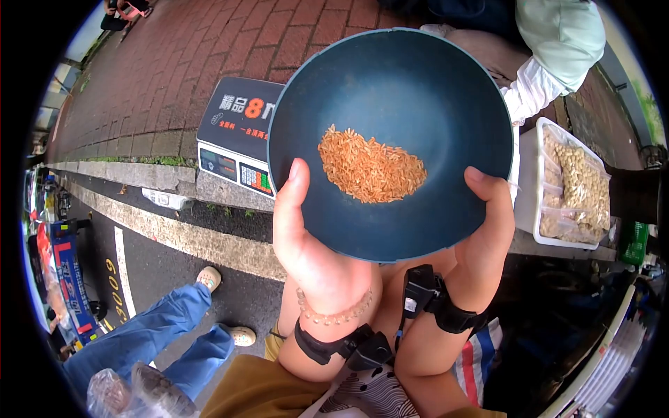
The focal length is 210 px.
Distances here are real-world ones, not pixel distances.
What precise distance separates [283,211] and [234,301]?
0.954 metres

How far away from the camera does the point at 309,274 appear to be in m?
0.127

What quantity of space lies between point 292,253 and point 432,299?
153 millimetres

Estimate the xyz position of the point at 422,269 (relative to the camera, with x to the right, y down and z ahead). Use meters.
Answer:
(0.073, 0.055, 0.204)

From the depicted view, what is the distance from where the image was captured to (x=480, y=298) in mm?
156

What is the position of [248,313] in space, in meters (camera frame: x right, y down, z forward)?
(-0.464, 0.450, 0.828)

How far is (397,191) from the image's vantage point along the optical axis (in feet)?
0.638

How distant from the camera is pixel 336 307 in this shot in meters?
0.149

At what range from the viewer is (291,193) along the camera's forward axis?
12.0 cm

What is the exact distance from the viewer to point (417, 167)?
183mm

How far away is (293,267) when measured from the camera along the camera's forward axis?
125 millimetres

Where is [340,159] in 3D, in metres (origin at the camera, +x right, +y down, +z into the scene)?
(-0.008, -0.048, 0.181)

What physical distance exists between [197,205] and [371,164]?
0.955m

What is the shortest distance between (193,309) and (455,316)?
35.96 inches

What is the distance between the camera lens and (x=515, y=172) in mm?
440

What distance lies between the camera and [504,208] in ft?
0.355
